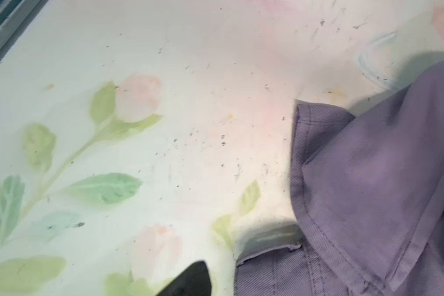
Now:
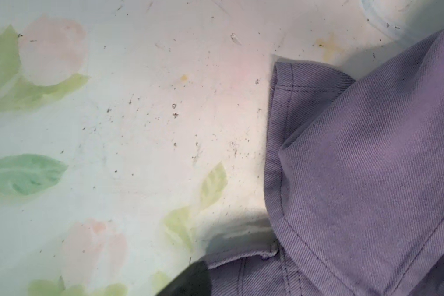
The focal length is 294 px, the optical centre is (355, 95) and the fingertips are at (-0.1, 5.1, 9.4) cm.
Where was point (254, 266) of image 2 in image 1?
[284, 255]
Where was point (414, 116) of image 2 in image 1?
[398, 141]
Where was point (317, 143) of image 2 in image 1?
[330, 159]
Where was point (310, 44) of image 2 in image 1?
[321, 91]
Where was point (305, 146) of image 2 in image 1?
[322, 161]
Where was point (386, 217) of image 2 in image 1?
[382, 218]
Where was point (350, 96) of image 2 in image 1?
[353, 128]
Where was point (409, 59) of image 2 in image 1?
[394, 101]
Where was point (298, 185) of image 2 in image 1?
[318, 189]
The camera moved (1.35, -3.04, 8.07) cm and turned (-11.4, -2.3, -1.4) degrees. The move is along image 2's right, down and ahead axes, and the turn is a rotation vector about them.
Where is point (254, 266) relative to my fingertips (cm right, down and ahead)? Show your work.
Same point in image 1: (284, 255)
Lens distortion: small
With the camera's turn undone = (284, 255) rotated by (11.4, 2.3, 1.4) degrees = (299, 183)
Shift in y = 183 - 266 = -83 px
Pixels from centre = 183 - 95 = 88 px
Depth = (focal length * move down - pixels from centre * move ahead) / shift = (294 * (-3.04) - 88 * 8.07) / (-83) = (-893.76 - 710.16) / (-83) = -1603.92 / (-83) = 19.3 cm
Right of the camera ~ -6.6 cm
Down from the camera ~ 10.4 cm
From the fingertips = (right, down, depth) - fingertips = (-6.6, 10.4, 19.3) - (-0.1, 5.1, 9.4) = (-6.5, 5.3, 9.9) cm
Would the fingertips close on that exact spot? no
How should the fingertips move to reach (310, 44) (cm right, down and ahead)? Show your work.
Same point in image 1: (321, 91)
Lens distortion: small
With the camera's turn undone = (321, 91) rotated by (11.4, 2.3, 1.4) degrees = (333, 31)
Shift in x = 333 - 310 = 23 px
Pixels from centre = 333 - 355 = -22 px
Depth = (focal length * move right - pixels from centre * move ahead) / shift = (294 * 1.35 - (-22) * 8.07) / 23 = (396.9 - (-177.54)) / 23 = 574.44 / 23 = 25.0 cm
Right of the camera ~ -3.9 cm
Down from the camera ~ -4.1 cm
From the fingertips = (right, down, depth) - fingertips = (-3.9, -4.1, 25.0) - (-0.1, 5.1, 9.4) = (-3.8, -9.2, 15.6) cm
Would the fingertips close on that exact spot? no
